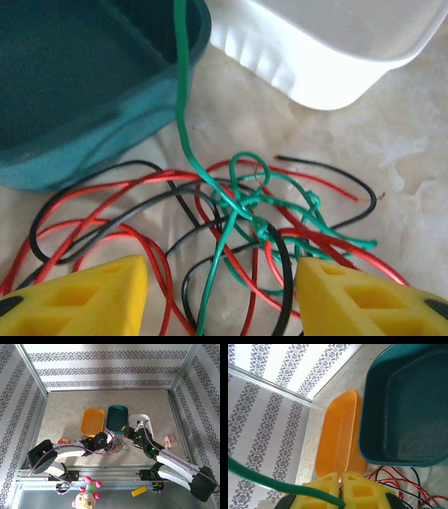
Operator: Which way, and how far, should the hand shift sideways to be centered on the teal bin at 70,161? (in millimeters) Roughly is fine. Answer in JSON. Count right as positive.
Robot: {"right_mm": -77}
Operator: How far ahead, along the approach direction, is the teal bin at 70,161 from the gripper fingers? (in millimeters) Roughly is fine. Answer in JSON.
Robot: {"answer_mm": 57}
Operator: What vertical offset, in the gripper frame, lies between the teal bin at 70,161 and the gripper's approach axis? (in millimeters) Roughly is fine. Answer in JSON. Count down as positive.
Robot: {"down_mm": -15}
